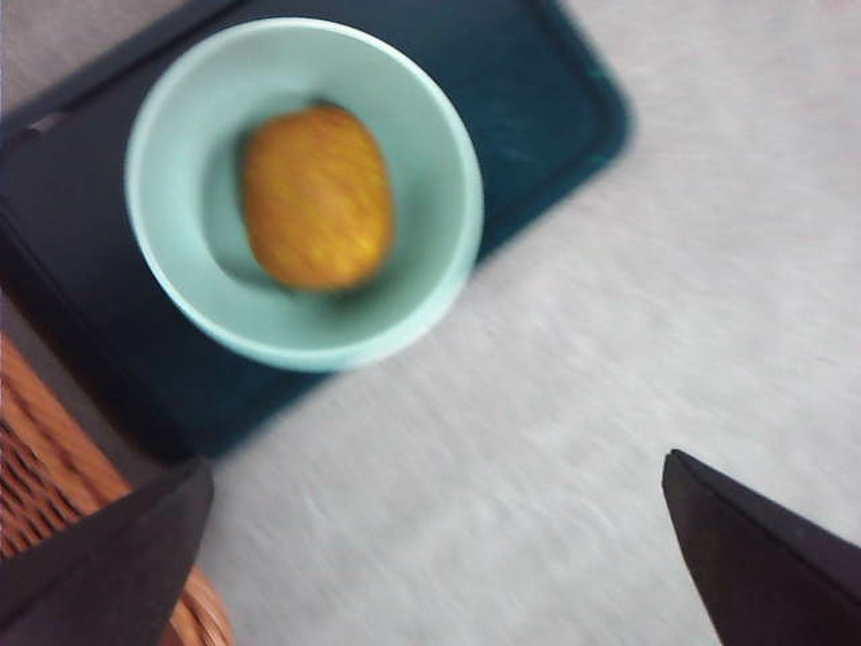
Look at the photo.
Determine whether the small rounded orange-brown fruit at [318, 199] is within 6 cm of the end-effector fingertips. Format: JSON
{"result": false}
